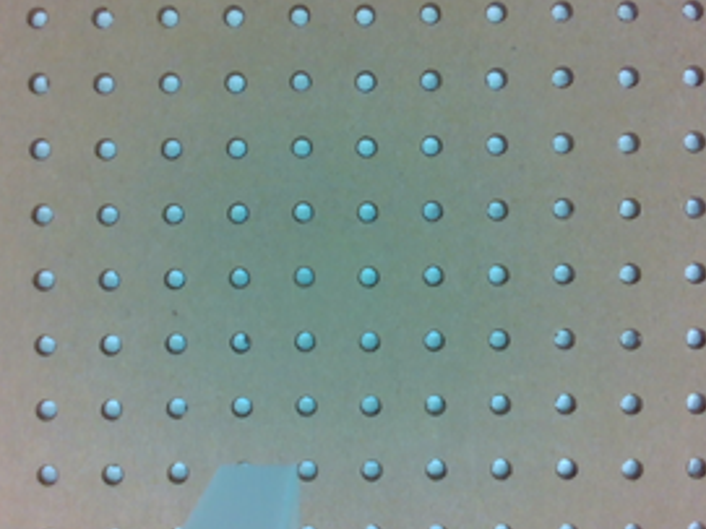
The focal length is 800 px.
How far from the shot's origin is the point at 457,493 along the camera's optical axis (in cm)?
30.5

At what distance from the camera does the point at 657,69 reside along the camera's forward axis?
12.06 inches

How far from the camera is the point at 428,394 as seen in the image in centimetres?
30.5

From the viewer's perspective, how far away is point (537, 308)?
0.305 meters

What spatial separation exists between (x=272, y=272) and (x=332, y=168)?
0.046 metres

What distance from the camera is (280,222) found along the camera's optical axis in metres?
0.303

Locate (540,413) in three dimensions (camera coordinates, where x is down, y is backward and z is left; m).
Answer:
(0.057, -0.305, -0.071)

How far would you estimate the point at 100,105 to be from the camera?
0.991ft

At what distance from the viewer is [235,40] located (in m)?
0.303

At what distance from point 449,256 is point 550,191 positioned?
0.045 metres

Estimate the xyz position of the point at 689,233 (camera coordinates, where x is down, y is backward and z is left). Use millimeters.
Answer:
(-12, -307, -127)

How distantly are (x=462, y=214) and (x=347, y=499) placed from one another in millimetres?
117

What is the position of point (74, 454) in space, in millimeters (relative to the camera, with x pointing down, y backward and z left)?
(72, -302, 106)

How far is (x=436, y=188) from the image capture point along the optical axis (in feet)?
0.999

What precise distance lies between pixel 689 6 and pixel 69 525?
0.305 metres

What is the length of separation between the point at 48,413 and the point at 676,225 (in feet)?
0.813

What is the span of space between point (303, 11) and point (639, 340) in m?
0.178

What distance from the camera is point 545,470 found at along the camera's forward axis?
306mm
